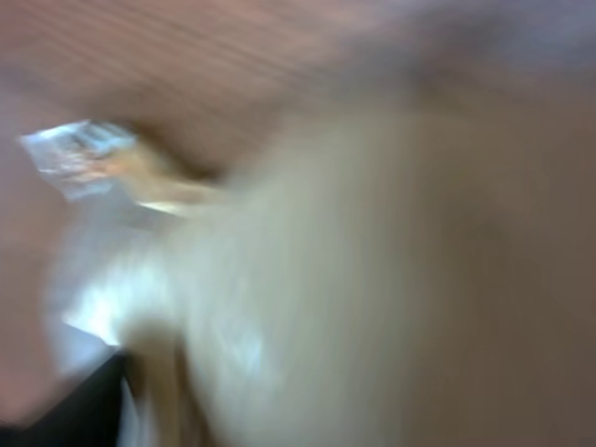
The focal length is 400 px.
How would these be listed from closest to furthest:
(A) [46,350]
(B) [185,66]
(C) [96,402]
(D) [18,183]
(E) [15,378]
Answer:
1. (C) [96,402]
2. (B) [185,66]
3. (D) [18,183]
4. (A) [46,350]
5. (E) [15,378]

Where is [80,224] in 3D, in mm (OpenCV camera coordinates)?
(-112, 0, 196)

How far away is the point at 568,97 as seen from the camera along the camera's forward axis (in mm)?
124

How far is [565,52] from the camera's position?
0.395 feet

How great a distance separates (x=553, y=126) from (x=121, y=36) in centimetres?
15.8

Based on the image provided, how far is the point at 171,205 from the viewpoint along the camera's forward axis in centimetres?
17.8

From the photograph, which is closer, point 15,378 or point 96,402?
point 96,402

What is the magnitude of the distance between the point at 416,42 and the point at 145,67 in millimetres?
103

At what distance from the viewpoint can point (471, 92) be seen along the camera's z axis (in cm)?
13.0

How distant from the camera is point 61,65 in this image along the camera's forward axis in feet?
0.558

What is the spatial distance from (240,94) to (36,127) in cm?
11.2

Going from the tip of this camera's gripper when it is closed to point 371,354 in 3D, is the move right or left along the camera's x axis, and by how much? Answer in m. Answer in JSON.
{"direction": "right", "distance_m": 0.037}

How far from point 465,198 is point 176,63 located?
117 millimetres

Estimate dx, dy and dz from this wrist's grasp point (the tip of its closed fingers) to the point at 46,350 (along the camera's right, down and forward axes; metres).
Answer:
(-0.146, 0.045, 0.140)

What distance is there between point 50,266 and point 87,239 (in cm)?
3.6

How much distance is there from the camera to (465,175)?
5.43 inches

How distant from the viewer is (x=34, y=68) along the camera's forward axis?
17.5cm

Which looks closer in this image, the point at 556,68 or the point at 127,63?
the point at 556,68

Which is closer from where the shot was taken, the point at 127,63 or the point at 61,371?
the point at 127,63

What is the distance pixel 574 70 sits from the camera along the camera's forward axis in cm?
12.1

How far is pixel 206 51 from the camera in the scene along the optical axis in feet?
0.490

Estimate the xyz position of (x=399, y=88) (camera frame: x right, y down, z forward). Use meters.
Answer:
(0.033, -0.044, 0.135)

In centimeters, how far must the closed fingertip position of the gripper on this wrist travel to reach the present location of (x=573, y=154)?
11.1

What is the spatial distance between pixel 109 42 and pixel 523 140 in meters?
0.158

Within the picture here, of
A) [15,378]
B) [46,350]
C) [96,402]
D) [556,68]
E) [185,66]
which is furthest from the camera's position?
[15,378]

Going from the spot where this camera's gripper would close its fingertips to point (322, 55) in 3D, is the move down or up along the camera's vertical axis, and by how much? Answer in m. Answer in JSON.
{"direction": "up", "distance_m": 0.092}

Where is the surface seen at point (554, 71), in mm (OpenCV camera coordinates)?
(73, -44, 123)
